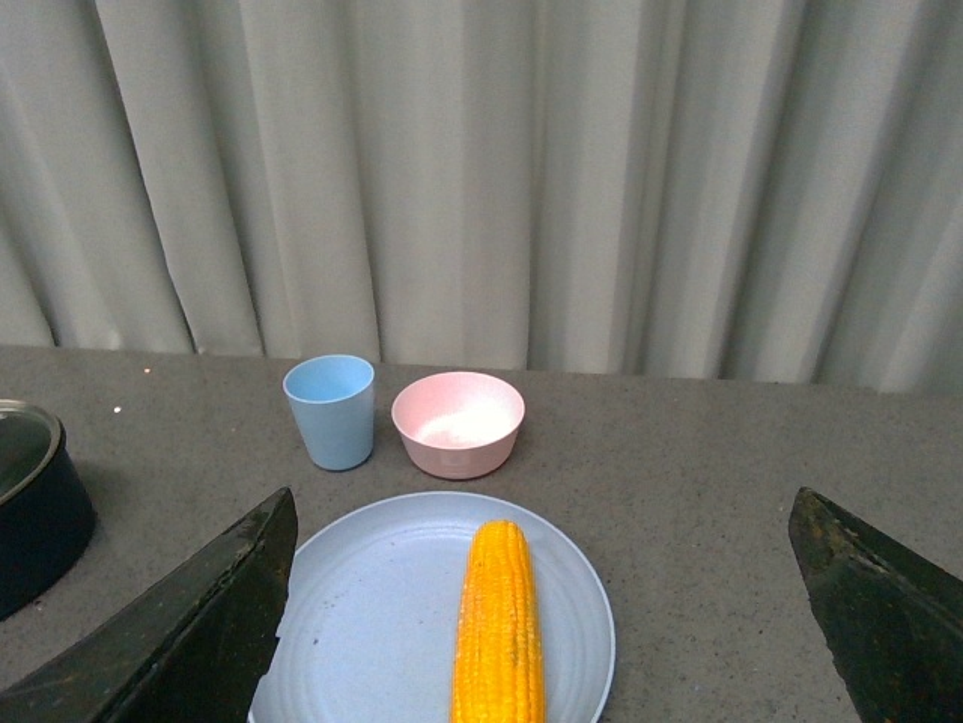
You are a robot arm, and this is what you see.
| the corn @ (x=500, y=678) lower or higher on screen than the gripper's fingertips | lower |
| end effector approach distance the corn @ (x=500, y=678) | 11.5 centimeters |
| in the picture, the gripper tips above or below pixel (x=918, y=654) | above |
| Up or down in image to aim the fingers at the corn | down |
